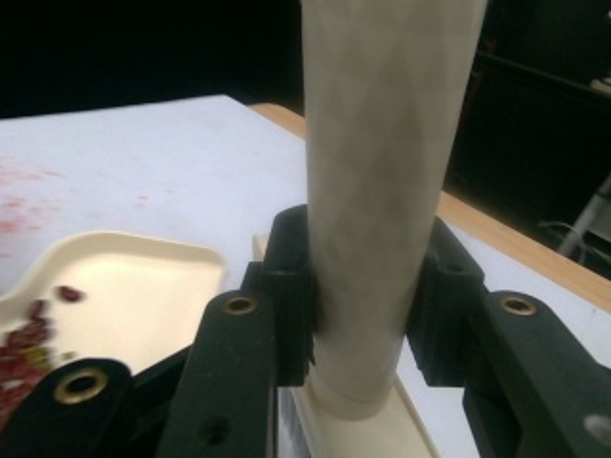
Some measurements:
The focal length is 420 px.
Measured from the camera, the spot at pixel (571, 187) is 4.8 feet away.
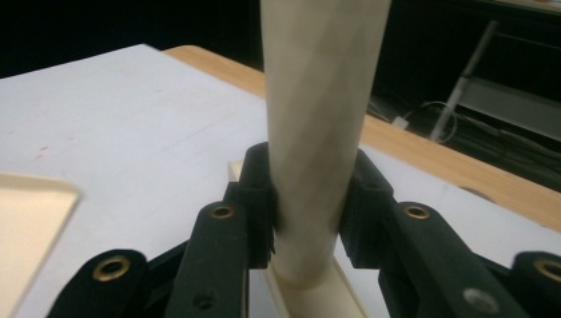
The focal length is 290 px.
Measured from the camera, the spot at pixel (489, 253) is 0.7 feet away.
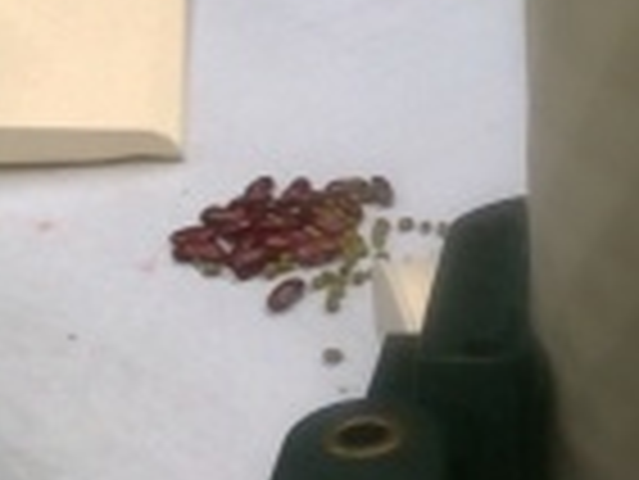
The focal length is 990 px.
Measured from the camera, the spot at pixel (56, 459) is 0.9 feet away.
